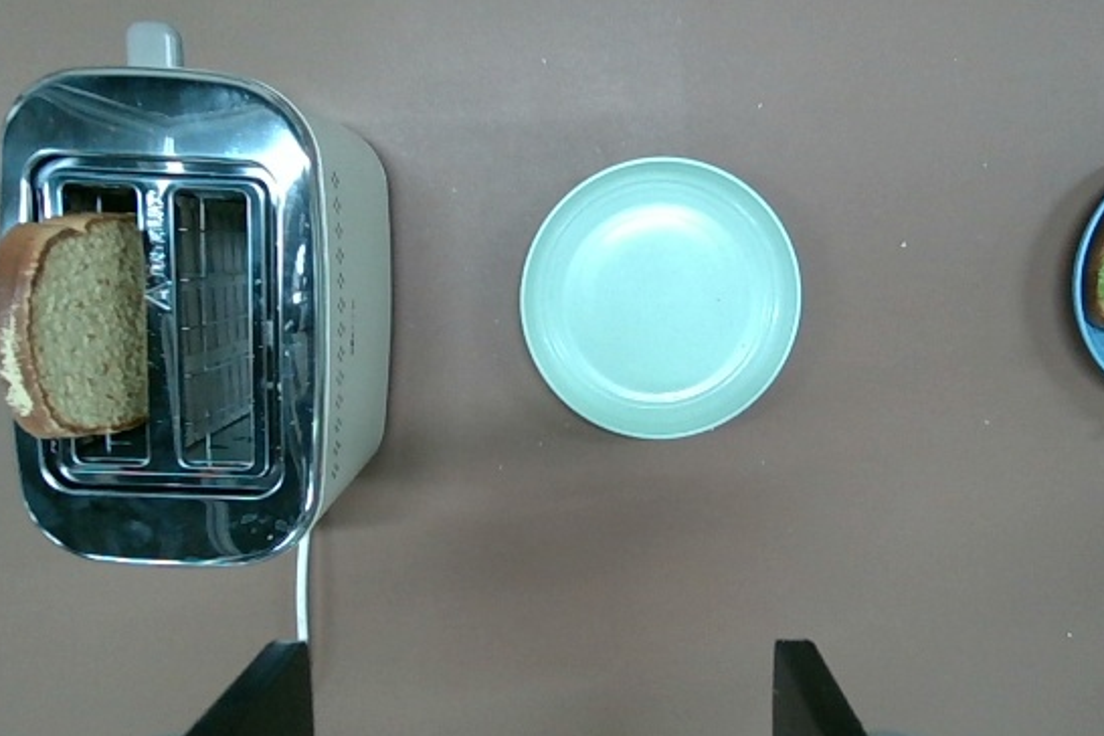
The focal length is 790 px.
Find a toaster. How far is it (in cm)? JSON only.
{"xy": [257, 205], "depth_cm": 37.9}
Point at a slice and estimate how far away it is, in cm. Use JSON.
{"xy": [65, 306], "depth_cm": 35.0}
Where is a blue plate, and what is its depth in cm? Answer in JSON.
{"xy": [662, 296], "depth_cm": 57.1}
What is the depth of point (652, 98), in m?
0.556
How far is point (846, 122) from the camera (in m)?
0.566
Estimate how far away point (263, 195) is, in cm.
37.8
